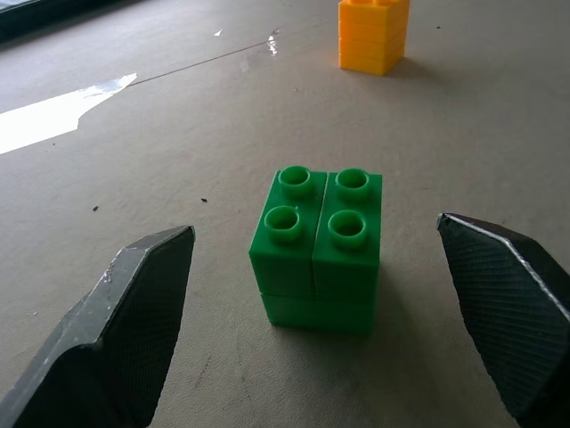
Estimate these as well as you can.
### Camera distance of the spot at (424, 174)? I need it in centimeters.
About 15.6 centimeters.

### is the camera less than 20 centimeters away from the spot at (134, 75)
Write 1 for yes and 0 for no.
0

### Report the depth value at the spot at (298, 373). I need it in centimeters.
It's roughly 10.4 centimeters from the lens.

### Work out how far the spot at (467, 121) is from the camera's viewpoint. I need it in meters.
Roughly 0.177 meters from the viewpoint.

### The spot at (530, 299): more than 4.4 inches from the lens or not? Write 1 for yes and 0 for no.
0

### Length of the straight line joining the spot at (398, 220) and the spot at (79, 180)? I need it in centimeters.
Around 15.9 centimeters.

